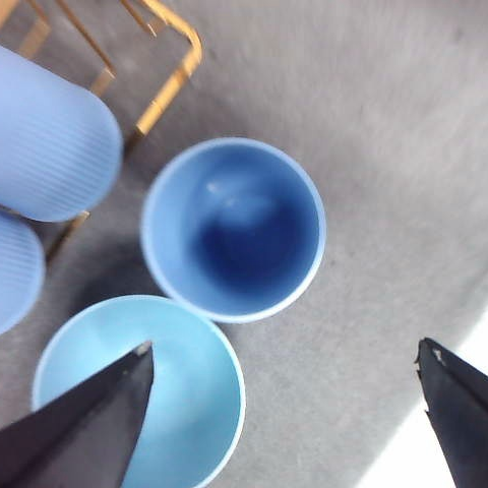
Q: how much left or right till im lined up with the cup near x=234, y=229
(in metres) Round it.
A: left 0.04 m
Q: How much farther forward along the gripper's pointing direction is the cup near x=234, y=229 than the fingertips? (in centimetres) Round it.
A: 20 cm
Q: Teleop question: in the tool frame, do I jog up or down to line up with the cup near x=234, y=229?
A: down
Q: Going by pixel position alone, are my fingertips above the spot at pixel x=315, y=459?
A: yes
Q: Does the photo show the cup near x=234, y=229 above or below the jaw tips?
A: above
